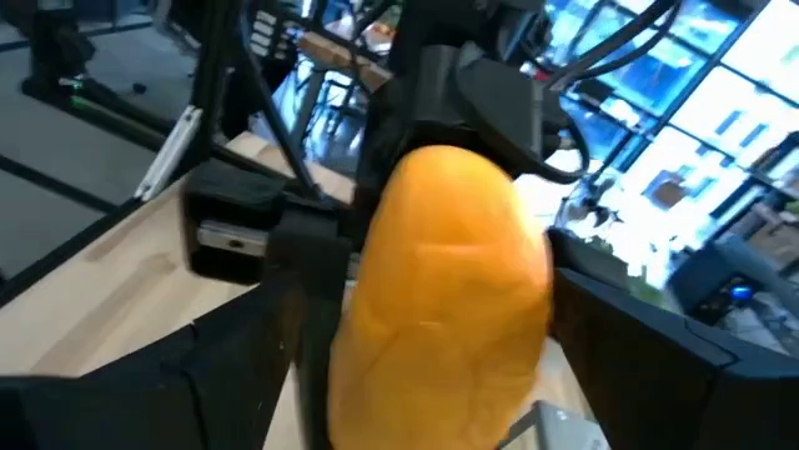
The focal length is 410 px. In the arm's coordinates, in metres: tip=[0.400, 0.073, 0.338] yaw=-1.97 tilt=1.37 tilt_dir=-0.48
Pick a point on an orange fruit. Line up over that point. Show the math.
Orange fruit: pixel (437, 300)
Spot straight below the gripper: (436, 292)
Gap right in the picture ≈ -0.005 m
Gap up in the picture ≈ -0.015 m
Picture right, in the arm's axes = (cos(yaw), sin(yaw)) = (cos(-1.97), sin(-1.97)) = (-0.389, -0.921)
Picture up, in the arm's axes = (-sin(yaw), cos(yaw)) = (0.921, -0.389)
Move = gap right × picture right + gap up × picture up = -0.005 × (-0.389, -0.921) + (-0.015) × (0.921, -0.389) = (-0.012, 0.010) m
New position = tip + move = (0.400, 0.073) + (-0.012, 0.010) = (0.388, 0.083) m
Distance to move = √((-0.012)² + 0.010²) = 0.016 m
Lined up before the move (within 0.02 m)? 0.016 < 0.02, so yes
